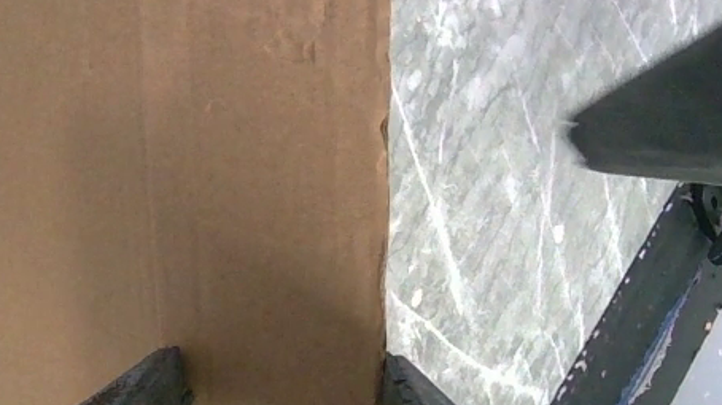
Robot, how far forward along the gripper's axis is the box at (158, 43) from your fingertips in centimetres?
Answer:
about 4.2cm
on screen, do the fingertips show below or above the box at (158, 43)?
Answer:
below
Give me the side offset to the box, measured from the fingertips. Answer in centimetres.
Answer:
left: 2.4cm
